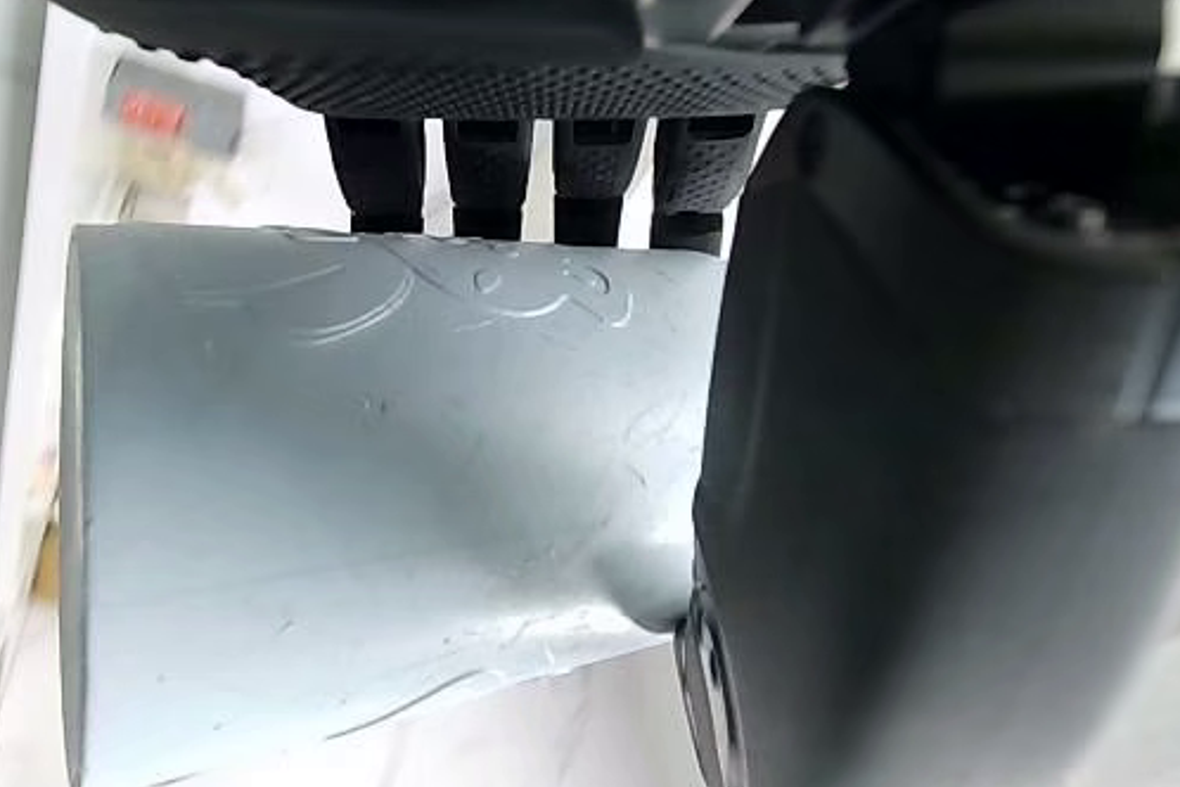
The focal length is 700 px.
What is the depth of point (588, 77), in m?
0.07
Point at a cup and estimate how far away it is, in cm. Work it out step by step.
Location: (363, 491)
Edges: (377, 721), (397, 238)
Size in pixels = sqrt((397 - 377)**2 + (721 - 238)**2) = 483 px
Physical size ~ 6.1 cm
Distance from the camera = focal length * physical size / size in pixels = 700 * 6.1 / 483 = 8.8 cm
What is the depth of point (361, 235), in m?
0.10
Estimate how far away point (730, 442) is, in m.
0.07
